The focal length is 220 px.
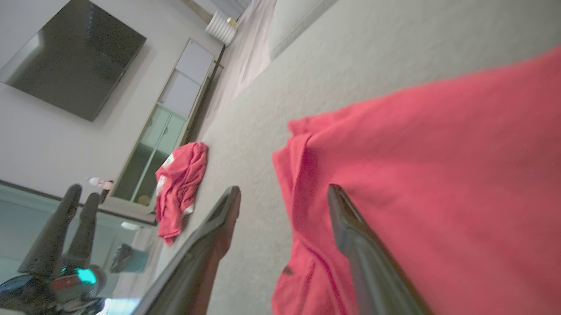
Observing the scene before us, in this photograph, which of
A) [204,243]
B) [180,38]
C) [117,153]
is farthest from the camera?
[180,38]

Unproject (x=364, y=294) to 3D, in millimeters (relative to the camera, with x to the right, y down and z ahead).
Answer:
(25, 36, 64)

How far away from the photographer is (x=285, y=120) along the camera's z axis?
0.244m

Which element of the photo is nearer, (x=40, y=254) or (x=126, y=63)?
(x=40, y=254)

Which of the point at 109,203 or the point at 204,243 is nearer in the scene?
the point at 204,243

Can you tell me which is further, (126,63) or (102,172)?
(126,63)

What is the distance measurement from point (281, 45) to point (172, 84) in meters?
2.190

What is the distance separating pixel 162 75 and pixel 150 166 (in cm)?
126.9

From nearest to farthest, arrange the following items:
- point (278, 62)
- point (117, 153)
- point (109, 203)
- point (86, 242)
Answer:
point (86, 242) < point (278, 62) < point (109, 203) < point (117, 153)

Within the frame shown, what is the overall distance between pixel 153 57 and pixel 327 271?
3.269 m

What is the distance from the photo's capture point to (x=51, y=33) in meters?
1.873

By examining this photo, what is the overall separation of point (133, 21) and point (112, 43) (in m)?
0.519

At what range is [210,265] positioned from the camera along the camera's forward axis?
7.3cm

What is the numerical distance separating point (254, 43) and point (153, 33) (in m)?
1.526

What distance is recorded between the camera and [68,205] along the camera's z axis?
19.7 centimetres

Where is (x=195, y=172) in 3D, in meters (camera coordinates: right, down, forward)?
(-0.160, -0.005, 0.405)

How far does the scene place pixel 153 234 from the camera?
2095 mm

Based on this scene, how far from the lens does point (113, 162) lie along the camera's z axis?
6.883 feet

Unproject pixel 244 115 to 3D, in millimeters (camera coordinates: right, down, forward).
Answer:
(-61, -101, 362)

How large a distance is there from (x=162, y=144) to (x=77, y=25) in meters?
1.504

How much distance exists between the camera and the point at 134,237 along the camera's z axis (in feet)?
8.791

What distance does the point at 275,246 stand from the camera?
0.613 feet

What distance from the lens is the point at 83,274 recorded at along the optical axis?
0.192m
